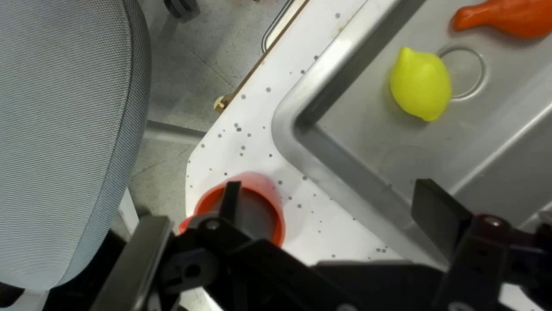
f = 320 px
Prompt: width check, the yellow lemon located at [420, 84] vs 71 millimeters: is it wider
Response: No.

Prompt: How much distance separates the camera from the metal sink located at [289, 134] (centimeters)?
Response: 21.4 centimeters.

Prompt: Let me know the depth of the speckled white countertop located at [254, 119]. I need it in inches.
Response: 8.6 inches.

